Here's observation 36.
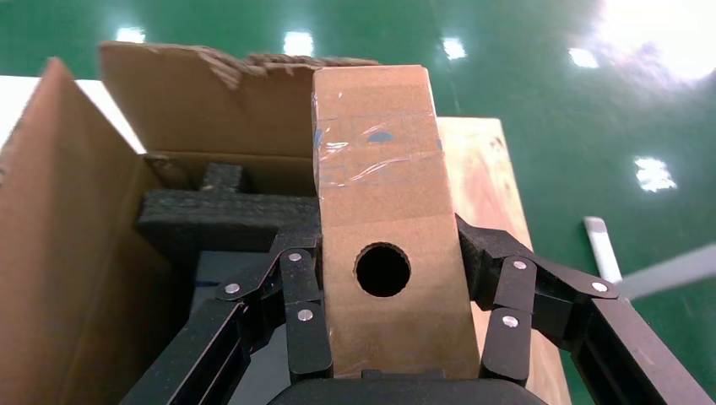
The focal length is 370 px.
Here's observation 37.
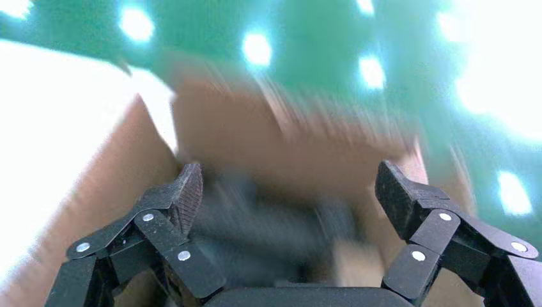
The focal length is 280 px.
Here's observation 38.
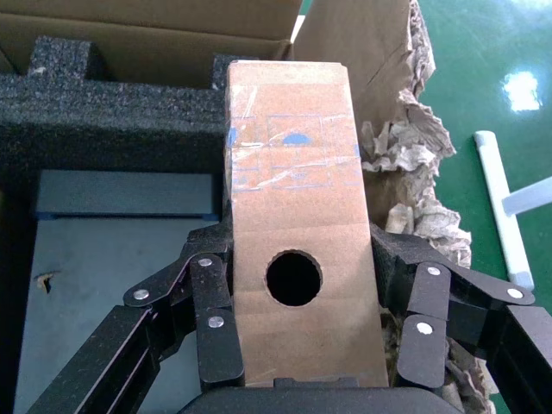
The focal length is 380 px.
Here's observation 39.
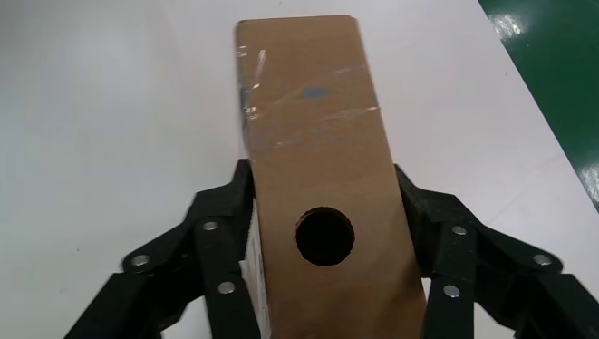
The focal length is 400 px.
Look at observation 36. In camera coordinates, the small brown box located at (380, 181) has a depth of 0.14 m.
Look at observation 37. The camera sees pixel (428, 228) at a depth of 0.09 m.
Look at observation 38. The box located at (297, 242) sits 0.13 m from the camera.
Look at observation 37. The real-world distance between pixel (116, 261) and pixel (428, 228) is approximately 0.10 m.
